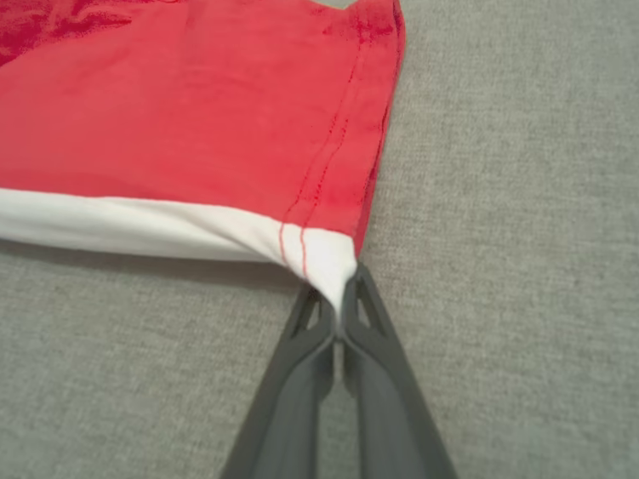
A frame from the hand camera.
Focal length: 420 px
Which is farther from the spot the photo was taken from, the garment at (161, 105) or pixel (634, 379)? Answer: garment at (161, 105)
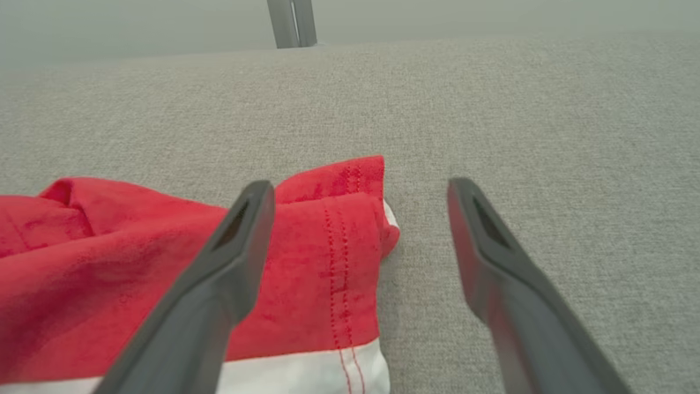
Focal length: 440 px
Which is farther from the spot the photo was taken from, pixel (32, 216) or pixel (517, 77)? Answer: pixel (517, 77)
